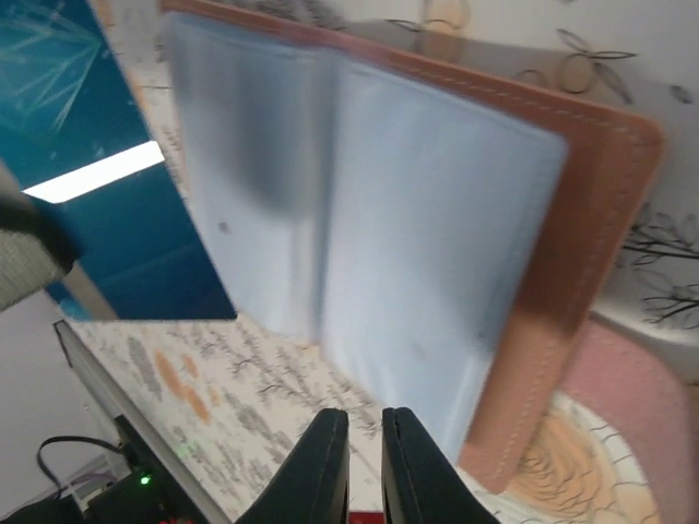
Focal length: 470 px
Seen from the camera, the spot at (250, 141) lies at a depth of 139 mm.
From the look of it, the spot at (438, 336) is 116 mm from the camera.
Of the spot at (473, 431) and the spot at (324, 478), the lower depth value goes to the spot at (324, 478).
Relative to the camera, the spot at (22, 352) sits at a depth of 645 mm.
The range from the camera to the spot at (34, 394) is 676 mm.
